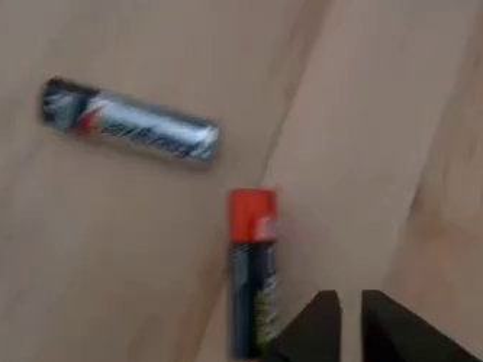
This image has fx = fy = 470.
how far sideways is the battery at (135, 125) from the tool tip
A) right 5.7 centimetres
B) left 5.7 centimetres
B
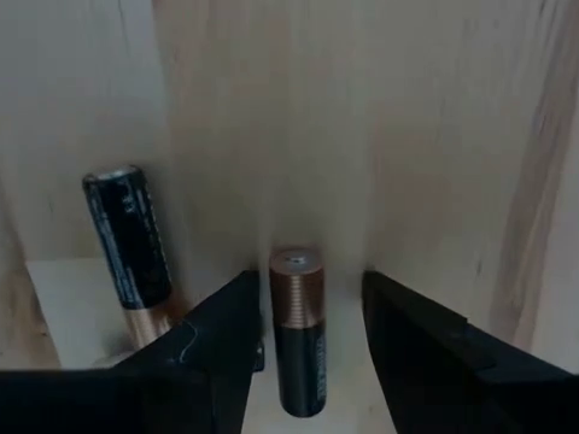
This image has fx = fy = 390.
how far sideways is the copper-tipped battery at (297, 283) from the tool tip
(Unit: centimetres)
left 0.5 centimetres
